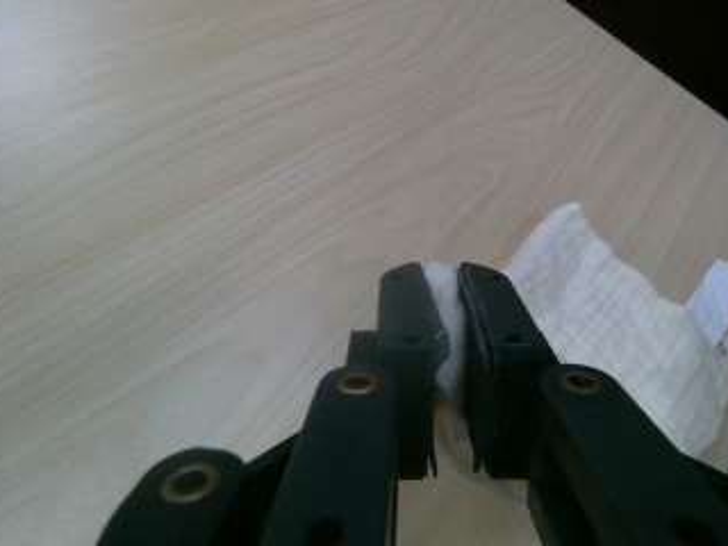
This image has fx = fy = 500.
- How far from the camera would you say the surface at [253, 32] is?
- about 0.330 metres
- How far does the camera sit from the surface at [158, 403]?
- about 0.192 metres
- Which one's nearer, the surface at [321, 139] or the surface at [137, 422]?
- the surface at [137, 422]
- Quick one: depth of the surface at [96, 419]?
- about 0.183 metres
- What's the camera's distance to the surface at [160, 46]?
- about 0.298 metres
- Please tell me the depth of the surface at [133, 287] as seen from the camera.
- about 0.214 metres
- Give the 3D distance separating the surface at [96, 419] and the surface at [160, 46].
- about 0.221 metres
